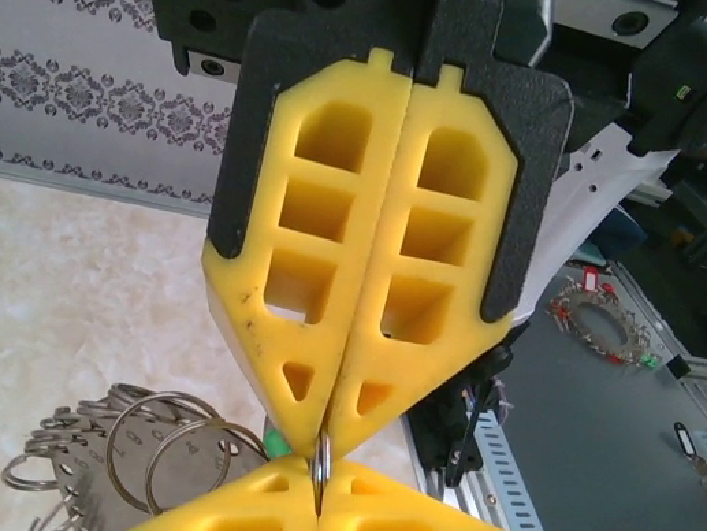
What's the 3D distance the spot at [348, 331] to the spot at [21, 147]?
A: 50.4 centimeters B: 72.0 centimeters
B

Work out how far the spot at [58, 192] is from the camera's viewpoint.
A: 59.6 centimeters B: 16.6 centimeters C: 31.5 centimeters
A

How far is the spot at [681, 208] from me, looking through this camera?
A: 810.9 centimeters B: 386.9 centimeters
B

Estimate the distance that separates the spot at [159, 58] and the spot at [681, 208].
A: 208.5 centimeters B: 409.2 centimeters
B

